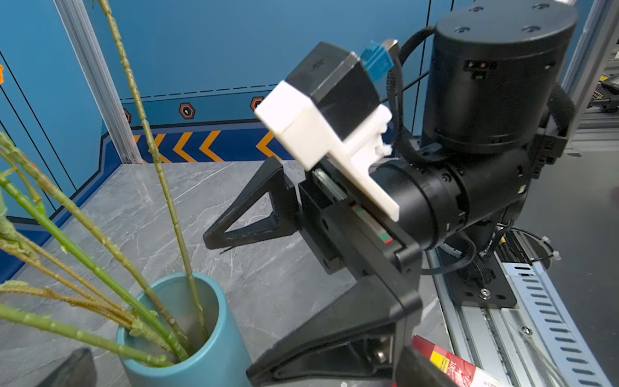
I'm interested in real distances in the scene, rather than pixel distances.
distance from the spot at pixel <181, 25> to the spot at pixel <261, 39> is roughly 186 mm
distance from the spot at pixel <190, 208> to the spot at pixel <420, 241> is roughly 516 mm
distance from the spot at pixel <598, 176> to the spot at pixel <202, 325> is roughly 721 mm
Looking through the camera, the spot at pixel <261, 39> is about 662 mm away.
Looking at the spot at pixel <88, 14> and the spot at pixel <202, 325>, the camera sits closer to the spot at pixel <202, 325>.
